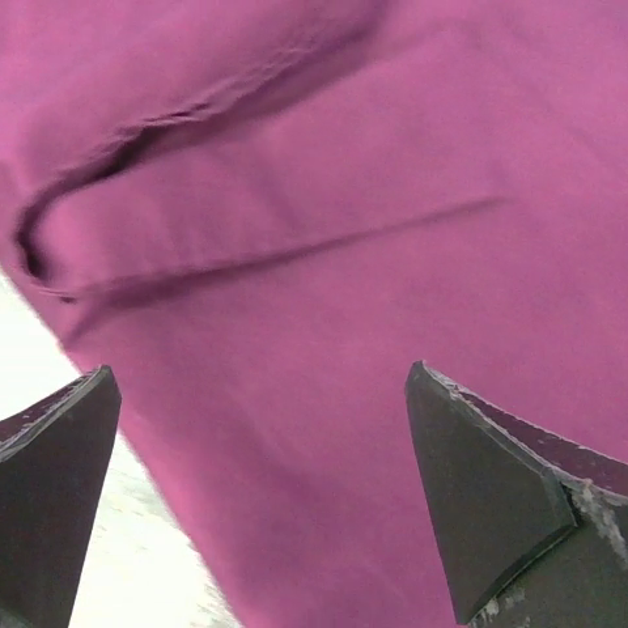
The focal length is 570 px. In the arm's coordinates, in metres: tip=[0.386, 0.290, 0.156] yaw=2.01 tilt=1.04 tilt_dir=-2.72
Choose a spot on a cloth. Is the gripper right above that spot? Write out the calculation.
Cloth: at (295, 195)
Going straight down, the gripper lands at: (258, 387)
Offset right in the picture ~ 0.017 m
Offset up in the picture ~ 0.083 m
Picture right, in the arm's axes = (cos(yaw), sin(yaw)) = (cos(2.01), sin(2.01)) = (-0.425, 0.905)
Picture up, in the arm's axes = (-sin(yaw), cos(yaw)) = (-0.905, -0.425)
Move = offset right * picture right + offset up * picture up = 0.017 * (-0.425, 0.905) + 0.083 * (-0.905, -0.425) = (-0.082, -0.020) m
New position = tip + move = (0.386, 0.290) + (-0.082, -0.020) = (0.304, 0.270) m
Length of the move = sqrt((-0.082)**2 + (-0.020)**2) = 0.084 m
Lined up (within 0.02 m)? 0.084 >= 0.02, so no
